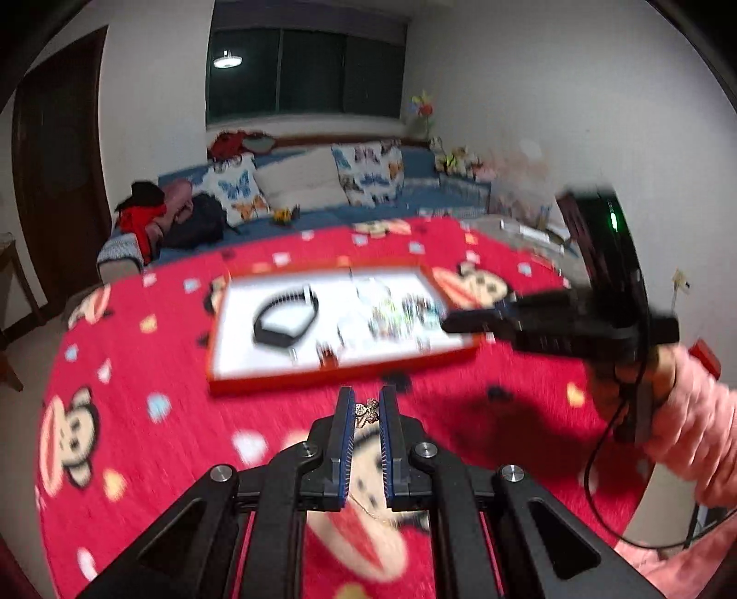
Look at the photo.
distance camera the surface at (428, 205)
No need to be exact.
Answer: 74 in
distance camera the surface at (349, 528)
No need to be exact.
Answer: 7 in
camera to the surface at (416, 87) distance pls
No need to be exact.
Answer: 87 in
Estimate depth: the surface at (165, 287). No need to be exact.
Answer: 16 in
